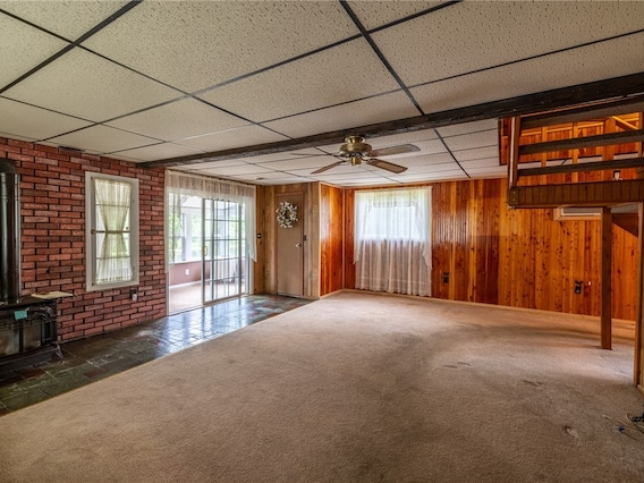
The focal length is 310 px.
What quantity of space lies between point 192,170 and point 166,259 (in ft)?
4.90

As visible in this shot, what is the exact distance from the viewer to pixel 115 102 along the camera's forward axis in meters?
2.40

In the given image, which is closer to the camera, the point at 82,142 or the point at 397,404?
the point at 397,404

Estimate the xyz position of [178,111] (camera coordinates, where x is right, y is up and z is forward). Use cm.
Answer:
(-116, 106, 257)

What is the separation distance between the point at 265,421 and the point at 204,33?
2.45m

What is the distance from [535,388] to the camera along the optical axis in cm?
272

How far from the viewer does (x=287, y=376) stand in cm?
297

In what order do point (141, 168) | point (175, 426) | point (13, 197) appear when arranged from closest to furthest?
point (175, 426) → point (13, 197) → point (141, 168)

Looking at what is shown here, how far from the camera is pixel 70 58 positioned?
1.79m

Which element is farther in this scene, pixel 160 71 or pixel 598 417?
pixel 598 417

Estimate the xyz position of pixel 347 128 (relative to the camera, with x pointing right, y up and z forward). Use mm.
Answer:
(248, 1078, 2977)

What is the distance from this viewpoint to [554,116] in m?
2.55

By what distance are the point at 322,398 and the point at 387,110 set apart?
95.1 inches

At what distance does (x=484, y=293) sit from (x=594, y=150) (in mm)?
2770

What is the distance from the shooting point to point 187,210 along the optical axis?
8.73m

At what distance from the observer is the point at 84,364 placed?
3248mm

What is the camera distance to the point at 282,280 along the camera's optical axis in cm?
674

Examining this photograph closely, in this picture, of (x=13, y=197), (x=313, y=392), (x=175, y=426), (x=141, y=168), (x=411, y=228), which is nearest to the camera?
(x=175, y=426)

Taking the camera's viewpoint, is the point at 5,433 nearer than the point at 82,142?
Yes

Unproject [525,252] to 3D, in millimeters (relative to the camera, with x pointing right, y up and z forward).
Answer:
(3533, -186, 5330)

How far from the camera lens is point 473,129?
290cm

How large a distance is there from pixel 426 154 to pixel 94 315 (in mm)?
4779

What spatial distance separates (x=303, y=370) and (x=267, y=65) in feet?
8.69
